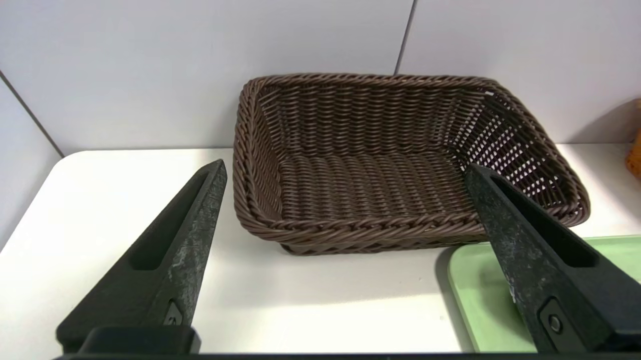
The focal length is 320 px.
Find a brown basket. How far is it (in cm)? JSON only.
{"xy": [380, 225], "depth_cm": 23.9}
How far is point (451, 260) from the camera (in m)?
0.319
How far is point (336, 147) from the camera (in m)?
0.403
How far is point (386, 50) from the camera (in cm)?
34.0
